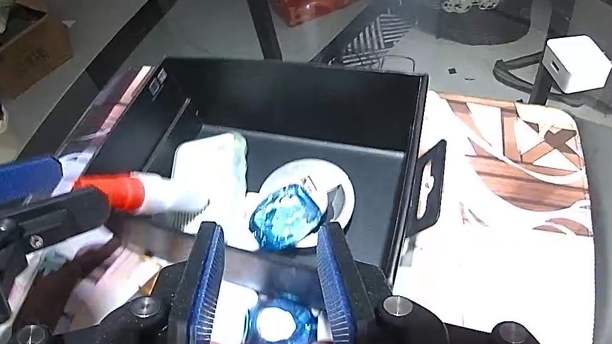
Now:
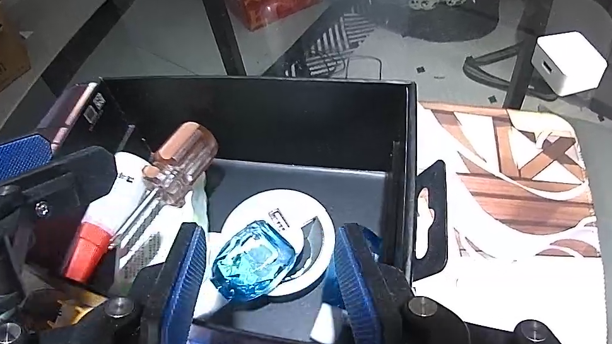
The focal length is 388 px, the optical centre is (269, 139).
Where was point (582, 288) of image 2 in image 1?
[572, 261]
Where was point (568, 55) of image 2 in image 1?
[575, 55]
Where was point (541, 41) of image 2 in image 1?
[550, 42]
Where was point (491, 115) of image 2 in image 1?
[500, 106]
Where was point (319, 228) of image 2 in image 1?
[342, 194]
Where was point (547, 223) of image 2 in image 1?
[543, 202]
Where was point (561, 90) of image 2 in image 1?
[567, 87]
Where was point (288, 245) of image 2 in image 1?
[314, 205]
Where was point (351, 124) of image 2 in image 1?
[373, 105]
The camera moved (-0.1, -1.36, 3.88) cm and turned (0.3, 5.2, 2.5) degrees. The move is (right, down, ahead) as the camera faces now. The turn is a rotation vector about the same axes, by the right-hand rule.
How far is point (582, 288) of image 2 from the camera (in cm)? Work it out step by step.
Same point in image 1: (572, 261)
Lens distortion: too large to triangulate
Depth by eye ≈ 14.7 cm
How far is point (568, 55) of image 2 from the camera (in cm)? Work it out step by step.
Same point in image 1: (575, 55)
Lens distortion: too large to triangulate
Depth by eye ≈ 22.9 cm
